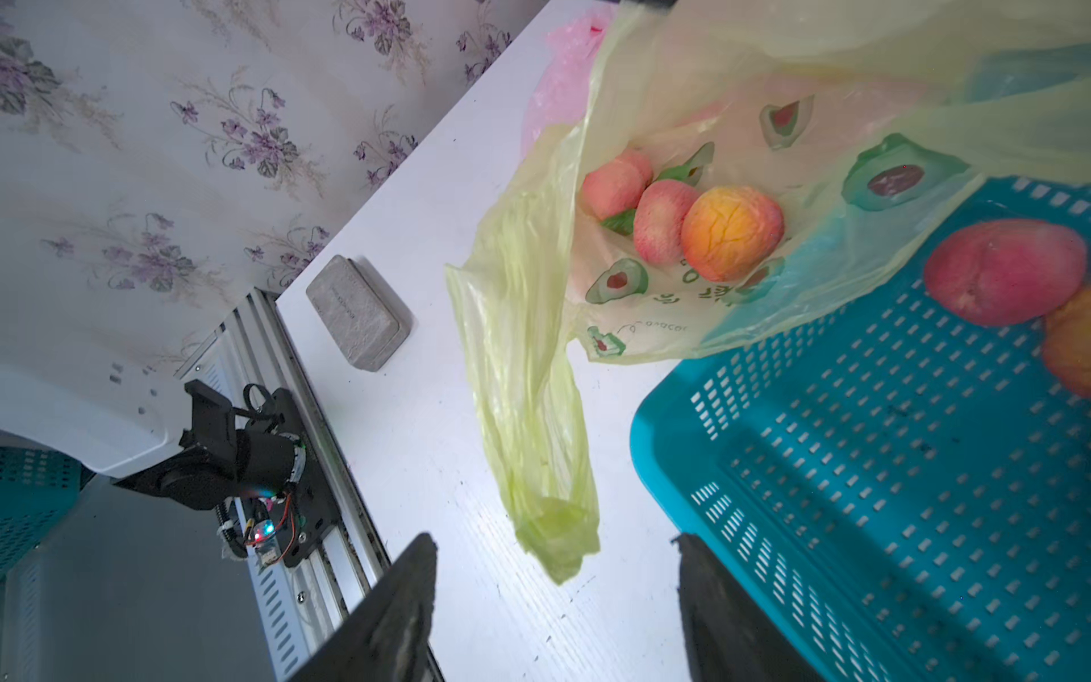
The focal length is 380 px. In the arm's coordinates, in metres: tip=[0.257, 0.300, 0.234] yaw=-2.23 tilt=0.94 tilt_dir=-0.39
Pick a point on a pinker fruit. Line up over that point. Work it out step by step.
Pinker fruit: at (663, 227)
Going straight down, the gripper lands at: (586, 551)
Offset right in the picture ≈ 0.036 m
Offset up in the picture ≈ 0.200 m
Picture right, in the arm's axes = (cos(yaw), sin(yaw)) = (cos(-2.23), sin(-2.23)) = (-0.612, -0.790)
Picture up, in the arm's axes = (-sin(yaw), cos(yaw)) = (0.790, -0.612)
Move = offset right × picture right + offset up × picture up = 0.036 × (-0.612, -0.790) + 0.200 × (0.790, -0.612) = (0.136, -0.151) m
New position = tip + move = (0.257, 0.300) + (0.136, -0.151) = (0.393, 0.149) m
Distance to move = √(0.136² + (-0.151)²) = 0.203 m
Lined up already (within 0.02 m)? 0.203 ≥ 0.02, so no
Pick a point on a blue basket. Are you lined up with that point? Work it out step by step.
Blue basket: at (886, 472)
Going straight down, the gripper lands at: (586, 551)
Offset right in the picture ≈ 0.154 m
Offset up in the picture ≈ 0.038 m
Picture right, in the arm's axes = (cos(yaw), sin(yaw)) = (cos(-2.23), sin(-2.23)) = (-0.612, -0.790)
Picture up, in the arm's axes = (-sin(yaw), cos(yaw)) = (0.790, -0.612)
Move = offset right × picture right + offset up × picture up = 0.154 × (-0.612, -0.790) + 0.038 × (0.790, -0.612) = (-0.064, -0.145) m
New position = tip + move = (0.257, 0.300) + (-0.064, -0.145) = (0.193, 0.155) m
Distance to move = √((-0.064)² + (-0.145)²) = 0.158 m
Lined up (within 0.02 m)? 0.158 ≥ 0.02, so no
